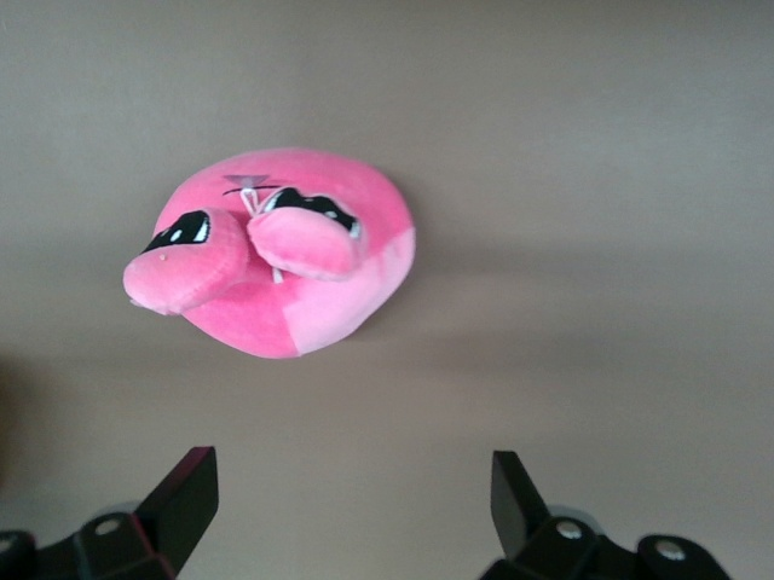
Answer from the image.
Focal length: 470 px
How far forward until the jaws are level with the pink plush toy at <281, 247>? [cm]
5.9cm ahead.
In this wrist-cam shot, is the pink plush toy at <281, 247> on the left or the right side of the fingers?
Left, judging by the image.
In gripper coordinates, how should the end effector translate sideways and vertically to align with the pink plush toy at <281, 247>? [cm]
Go 3.8cm to the left and 7.4cm up.
